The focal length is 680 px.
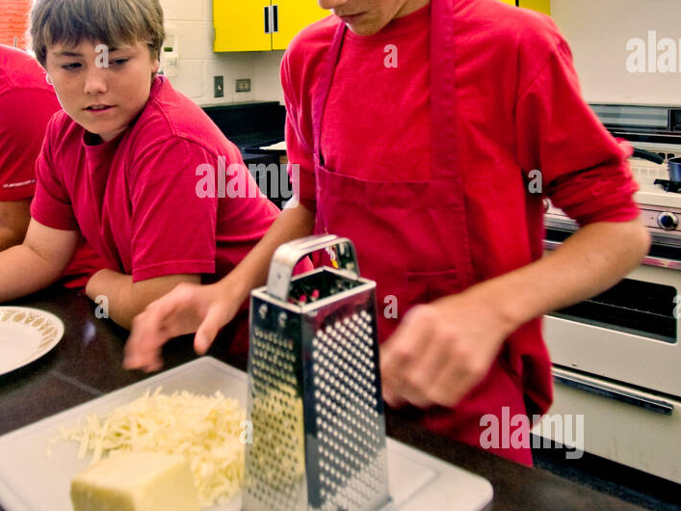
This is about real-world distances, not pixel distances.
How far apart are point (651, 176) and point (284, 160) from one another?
1.64 meters

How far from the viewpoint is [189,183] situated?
1.13 m

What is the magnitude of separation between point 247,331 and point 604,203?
67cm

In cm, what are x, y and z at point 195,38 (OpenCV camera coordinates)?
(-84, -125, 378)

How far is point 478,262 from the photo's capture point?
1.01m

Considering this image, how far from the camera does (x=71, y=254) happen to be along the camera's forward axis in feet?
4.49

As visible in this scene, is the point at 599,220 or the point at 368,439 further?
the point at 599,220

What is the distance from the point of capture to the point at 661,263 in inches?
86.0

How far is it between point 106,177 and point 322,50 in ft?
1.55

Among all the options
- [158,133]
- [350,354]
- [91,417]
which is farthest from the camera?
[158,133]

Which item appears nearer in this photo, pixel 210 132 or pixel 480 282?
pixel 480 282

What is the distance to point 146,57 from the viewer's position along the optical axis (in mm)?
1203

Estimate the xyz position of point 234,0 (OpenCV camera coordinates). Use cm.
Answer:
(-60, -144, 371)

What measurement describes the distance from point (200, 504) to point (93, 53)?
0.82m

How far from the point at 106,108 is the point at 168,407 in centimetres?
61

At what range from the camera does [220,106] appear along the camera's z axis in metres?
3.86

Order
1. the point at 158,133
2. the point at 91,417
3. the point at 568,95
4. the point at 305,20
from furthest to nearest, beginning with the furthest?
the point at 305,20 > the point at 158,133 > the point at 568,95 > the point at 91,417

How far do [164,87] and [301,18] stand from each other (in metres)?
2.40

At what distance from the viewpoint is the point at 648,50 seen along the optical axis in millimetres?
2761

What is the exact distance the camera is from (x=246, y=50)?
378 cm

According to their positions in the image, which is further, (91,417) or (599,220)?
(599,220)

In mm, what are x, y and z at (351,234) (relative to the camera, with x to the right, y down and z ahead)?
(12, -34, 1089)

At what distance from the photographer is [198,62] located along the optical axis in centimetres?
381
